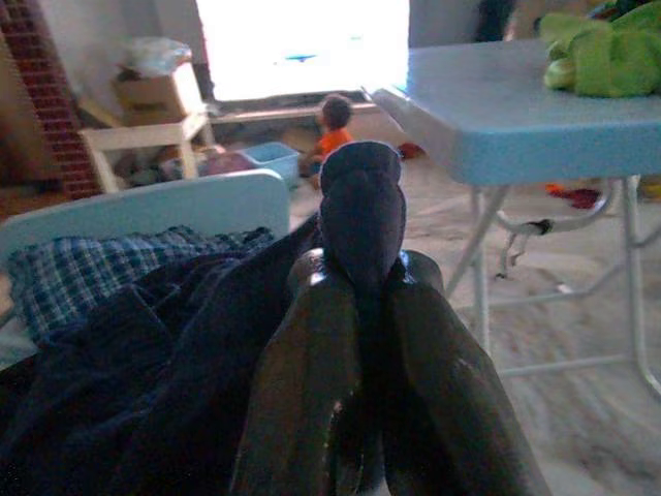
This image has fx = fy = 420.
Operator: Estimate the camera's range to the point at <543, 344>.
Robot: Maybe 1.118 m.
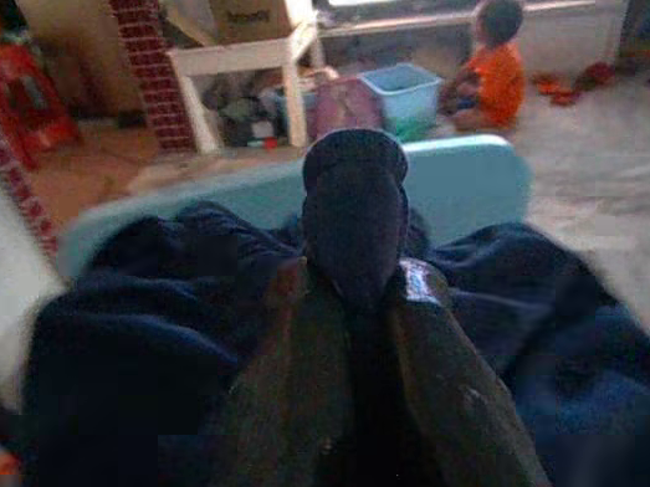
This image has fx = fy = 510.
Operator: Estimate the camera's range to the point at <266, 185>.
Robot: Maybe 0.381 m.
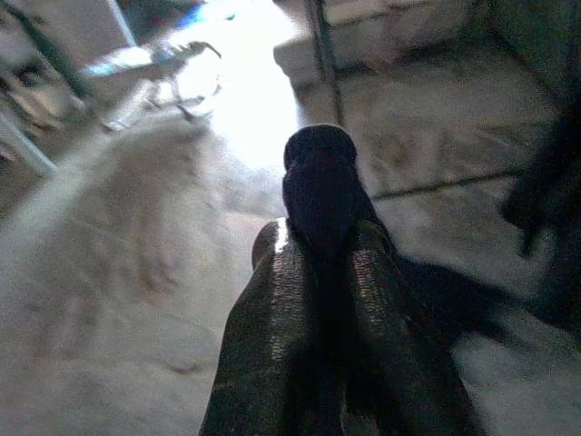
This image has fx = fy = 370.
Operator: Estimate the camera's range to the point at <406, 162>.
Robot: Maybe 1.121 m.
